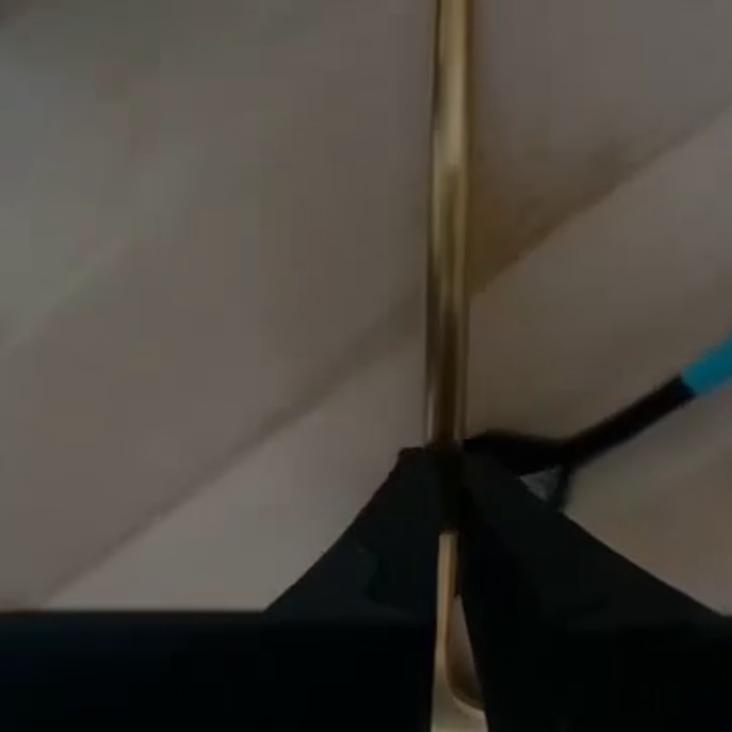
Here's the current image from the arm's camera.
Input: What lateral correction lines the TCP up with the slim gold-coloured utensil at (448,224)?
Output: 0.1 cm left.
Input: Tell me whether the slim gold-coloured utensil at (448,224) is above or below the gripper axis in the wrist view, and how far.
Output: 4.1 cm up.
